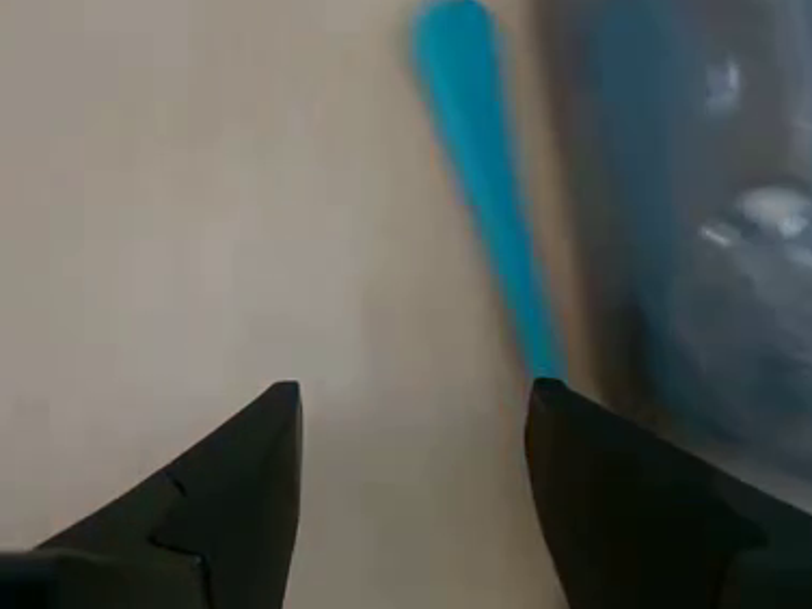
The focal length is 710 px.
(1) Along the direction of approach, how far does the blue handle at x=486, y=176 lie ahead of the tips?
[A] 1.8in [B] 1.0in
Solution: A
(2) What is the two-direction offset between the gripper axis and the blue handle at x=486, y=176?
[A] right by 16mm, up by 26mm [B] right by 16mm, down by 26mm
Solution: A
